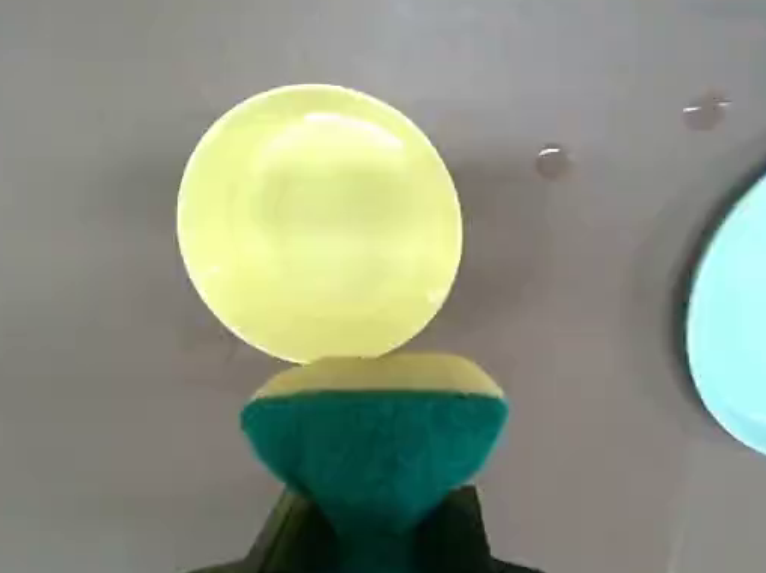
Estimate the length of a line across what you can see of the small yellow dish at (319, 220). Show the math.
True size ≈ 12.1 cm
Opposite edges: (177, 236), (459, 208)
Size in the image = √((459 - 177)² + (236 - 208)²) = 283 px
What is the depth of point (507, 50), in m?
0.263
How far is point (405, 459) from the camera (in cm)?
12.6
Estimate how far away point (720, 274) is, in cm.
29.3
